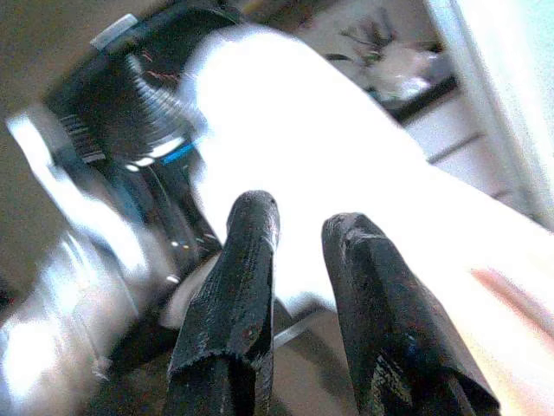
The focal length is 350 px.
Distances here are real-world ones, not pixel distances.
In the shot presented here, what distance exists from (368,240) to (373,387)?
28 mm

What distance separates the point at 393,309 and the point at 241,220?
40 millimetres

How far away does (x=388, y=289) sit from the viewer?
6.3cm

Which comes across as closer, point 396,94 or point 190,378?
point 190,378

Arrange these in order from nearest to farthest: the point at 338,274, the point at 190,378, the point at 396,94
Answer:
1. the point at 190,378
2. the point at 338,274
3. the point at 396,94

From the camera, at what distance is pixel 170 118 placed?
2.419ft

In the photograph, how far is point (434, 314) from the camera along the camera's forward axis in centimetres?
6.0

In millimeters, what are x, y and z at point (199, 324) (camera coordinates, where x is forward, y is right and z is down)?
(60, -14, 21)

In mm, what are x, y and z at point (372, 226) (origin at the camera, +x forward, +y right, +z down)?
(84, 23, 6)

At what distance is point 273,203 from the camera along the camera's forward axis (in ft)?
0.324

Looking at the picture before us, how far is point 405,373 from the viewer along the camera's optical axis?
0.057 metres

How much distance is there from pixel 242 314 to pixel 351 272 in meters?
0.026

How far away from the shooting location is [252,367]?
0.057 m

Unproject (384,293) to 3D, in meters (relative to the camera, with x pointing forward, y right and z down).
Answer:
(0.063, 0.019, 0.016)

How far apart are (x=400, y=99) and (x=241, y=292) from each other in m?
0.940

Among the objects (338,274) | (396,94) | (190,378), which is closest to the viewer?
(190,378)

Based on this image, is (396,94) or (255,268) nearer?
(255,268)

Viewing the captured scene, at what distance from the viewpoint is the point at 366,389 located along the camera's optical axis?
0.065 metres

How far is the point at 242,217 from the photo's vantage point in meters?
0.085

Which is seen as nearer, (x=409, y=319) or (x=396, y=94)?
(x=409, y=319)

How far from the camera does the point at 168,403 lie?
5.5cm
